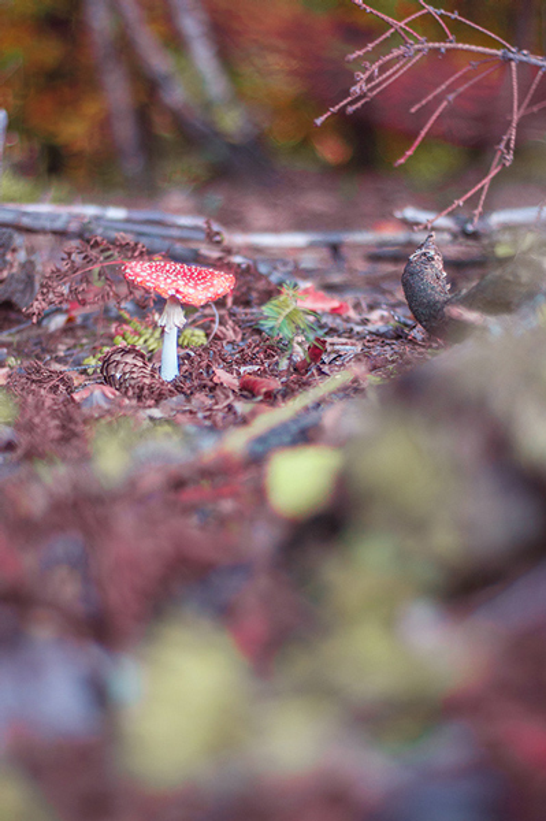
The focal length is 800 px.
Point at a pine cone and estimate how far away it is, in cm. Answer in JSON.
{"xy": [133, 375], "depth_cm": 67.8}
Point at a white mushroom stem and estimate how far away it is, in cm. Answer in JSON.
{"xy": [171, 337], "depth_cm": 70.6}
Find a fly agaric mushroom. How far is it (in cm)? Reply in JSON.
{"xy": [175, 294], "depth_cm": 66.2}
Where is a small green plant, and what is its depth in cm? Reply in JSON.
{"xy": [288, 316], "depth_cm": 74.2}
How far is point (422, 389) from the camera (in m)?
0.451
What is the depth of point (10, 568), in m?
0.422
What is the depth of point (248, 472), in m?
0.490
